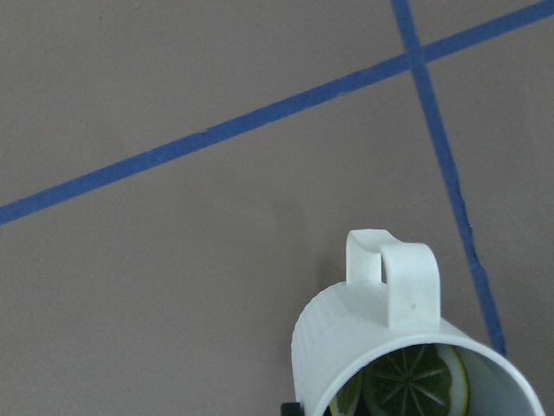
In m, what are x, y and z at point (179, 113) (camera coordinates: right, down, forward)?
(-0.057, -0.056, 0.234)

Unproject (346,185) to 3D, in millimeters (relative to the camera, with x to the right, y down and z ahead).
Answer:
(42, -15, 246)

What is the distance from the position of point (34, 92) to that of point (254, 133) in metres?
0.126

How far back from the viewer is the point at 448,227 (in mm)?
255

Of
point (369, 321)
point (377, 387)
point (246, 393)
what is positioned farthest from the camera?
point (246, 393)

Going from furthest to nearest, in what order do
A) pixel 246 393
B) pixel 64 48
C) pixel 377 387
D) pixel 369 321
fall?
pixel 246 393
pixel 64 48
pixel 377 387
pixel 369 321

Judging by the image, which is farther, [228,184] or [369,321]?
[228,184]

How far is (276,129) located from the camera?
23.9 centimetres

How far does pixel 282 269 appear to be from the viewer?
0.821 feet

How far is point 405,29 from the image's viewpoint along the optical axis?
237mm

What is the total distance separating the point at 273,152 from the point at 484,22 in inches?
5.84

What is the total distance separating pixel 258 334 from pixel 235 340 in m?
0.014

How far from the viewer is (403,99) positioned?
242 mm

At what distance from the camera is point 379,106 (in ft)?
0.792

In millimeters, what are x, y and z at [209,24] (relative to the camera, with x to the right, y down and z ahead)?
(-38, -105, 228)

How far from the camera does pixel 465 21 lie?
0.239 metres

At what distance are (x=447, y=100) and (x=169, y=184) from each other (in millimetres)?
175

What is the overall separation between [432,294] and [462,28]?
0.177 meters

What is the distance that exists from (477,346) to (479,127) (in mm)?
148

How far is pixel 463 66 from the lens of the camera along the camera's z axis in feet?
0.793

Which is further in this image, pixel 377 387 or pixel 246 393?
pixel 246 393

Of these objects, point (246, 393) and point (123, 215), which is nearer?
point (123, 215)

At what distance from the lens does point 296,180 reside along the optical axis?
24.4cm
